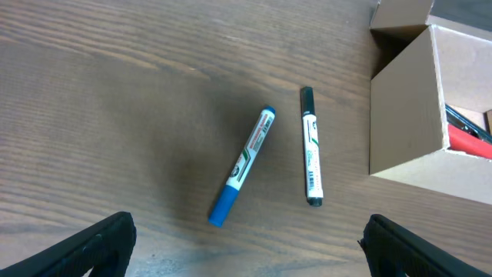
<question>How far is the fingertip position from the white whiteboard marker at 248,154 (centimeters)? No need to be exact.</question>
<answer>16 cm.</answer>
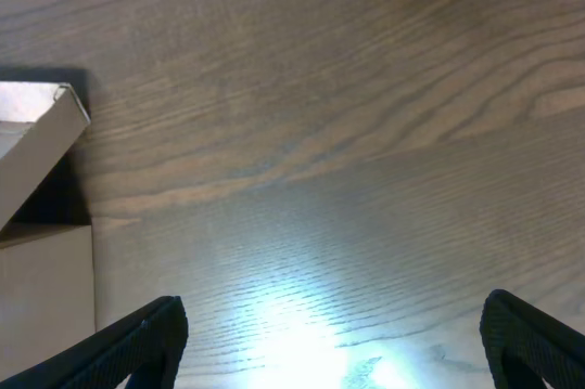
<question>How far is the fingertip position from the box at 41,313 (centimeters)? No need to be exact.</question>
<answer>30 cm.</answer>
